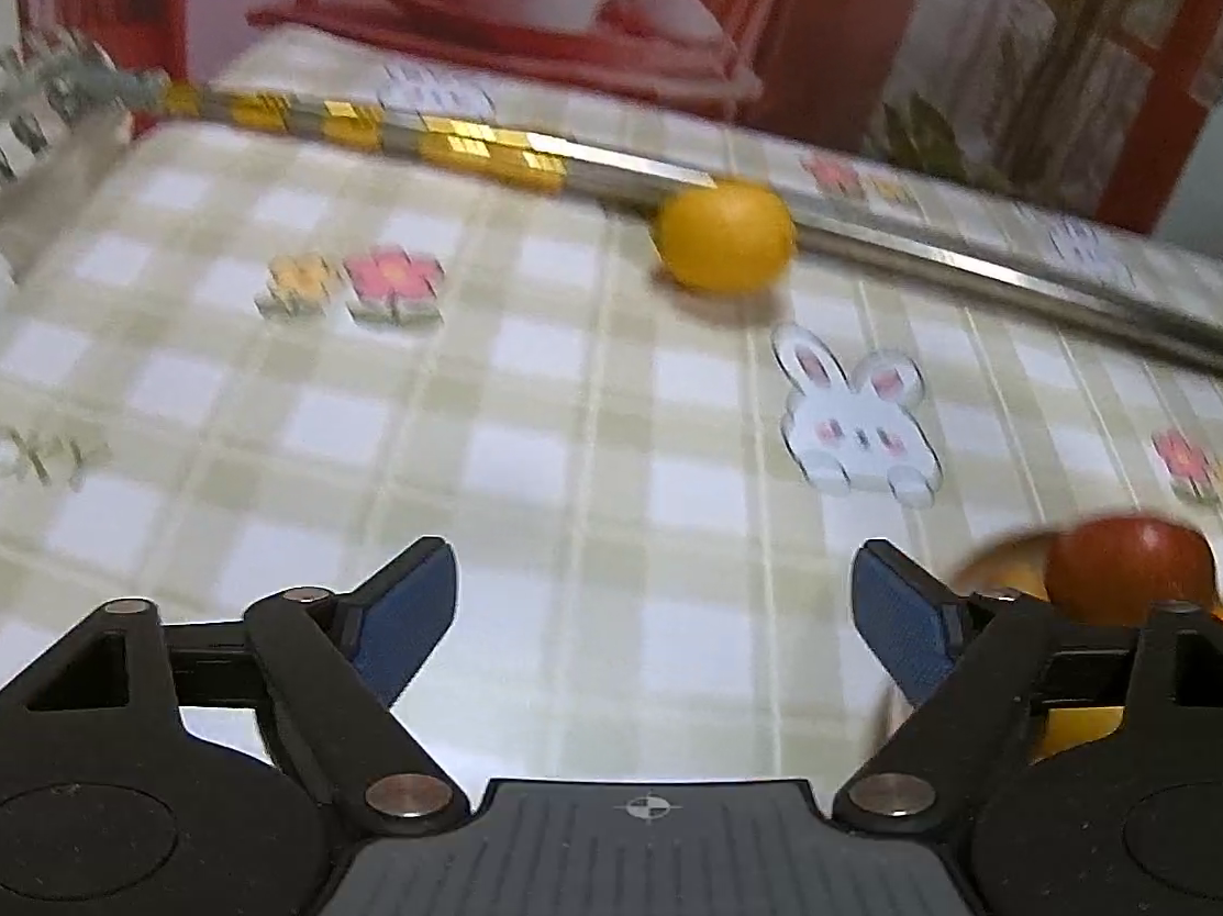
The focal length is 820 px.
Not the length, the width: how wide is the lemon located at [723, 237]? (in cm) 6.3 centimeters
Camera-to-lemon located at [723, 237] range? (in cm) 35.2 centimeters
